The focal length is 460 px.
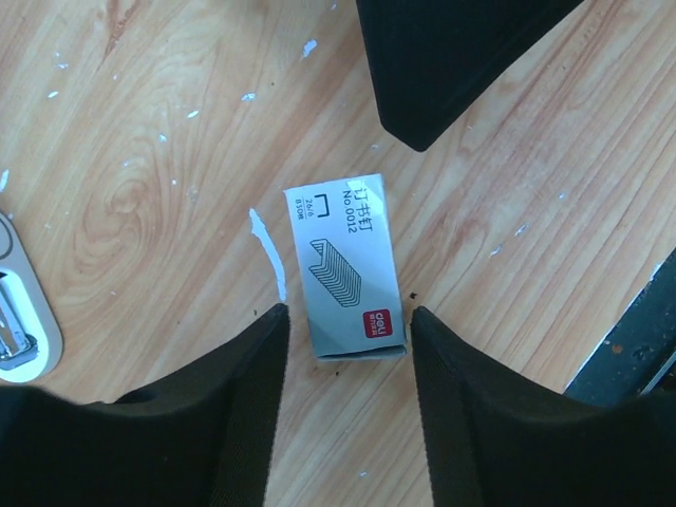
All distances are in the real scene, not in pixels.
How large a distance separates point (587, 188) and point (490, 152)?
0.110ft

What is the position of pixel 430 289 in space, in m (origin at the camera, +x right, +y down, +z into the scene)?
(0.032, 0.012, 0.155)

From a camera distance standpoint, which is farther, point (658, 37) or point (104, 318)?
point (104, 318)

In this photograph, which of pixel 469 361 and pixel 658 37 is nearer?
pixel 469 361

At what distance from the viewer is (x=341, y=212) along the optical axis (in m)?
0.14

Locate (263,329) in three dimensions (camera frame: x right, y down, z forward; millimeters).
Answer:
(-19, 20, 118)

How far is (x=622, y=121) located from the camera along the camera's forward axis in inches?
5.63

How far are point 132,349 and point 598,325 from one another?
6.53 inches

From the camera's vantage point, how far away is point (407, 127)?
0.10 meters

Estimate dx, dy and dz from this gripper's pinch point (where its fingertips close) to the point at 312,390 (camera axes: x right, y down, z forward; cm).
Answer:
(-1.3, 2.9, 1.4)

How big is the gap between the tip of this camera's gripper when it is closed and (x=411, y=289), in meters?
0.02

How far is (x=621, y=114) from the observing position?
0.469 ft

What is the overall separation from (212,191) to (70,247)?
60 millimetres

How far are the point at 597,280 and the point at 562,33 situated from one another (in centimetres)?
8.1

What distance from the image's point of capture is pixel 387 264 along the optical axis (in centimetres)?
14.0

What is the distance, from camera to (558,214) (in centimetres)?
14.8

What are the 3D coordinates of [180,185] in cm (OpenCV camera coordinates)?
(-5.7, -2.4, 16.5)

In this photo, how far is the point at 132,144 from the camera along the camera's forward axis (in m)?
0.17

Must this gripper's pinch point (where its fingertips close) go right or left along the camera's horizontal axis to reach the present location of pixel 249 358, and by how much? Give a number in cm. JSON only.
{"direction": "left", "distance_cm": 2.2}

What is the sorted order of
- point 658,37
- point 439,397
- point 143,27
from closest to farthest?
point 439,397 → point 658,37 → point 143,27

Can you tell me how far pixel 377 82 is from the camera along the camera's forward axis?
0.10 m

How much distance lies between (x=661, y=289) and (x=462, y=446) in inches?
5.10

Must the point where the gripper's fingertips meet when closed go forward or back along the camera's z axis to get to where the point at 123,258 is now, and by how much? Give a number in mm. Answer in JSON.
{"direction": "forward", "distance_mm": 21}

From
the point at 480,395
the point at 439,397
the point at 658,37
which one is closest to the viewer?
the point at 480,395

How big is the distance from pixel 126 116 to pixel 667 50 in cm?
18.3

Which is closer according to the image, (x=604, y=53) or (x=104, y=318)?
(x=604, y=53)

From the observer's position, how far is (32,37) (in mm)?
169
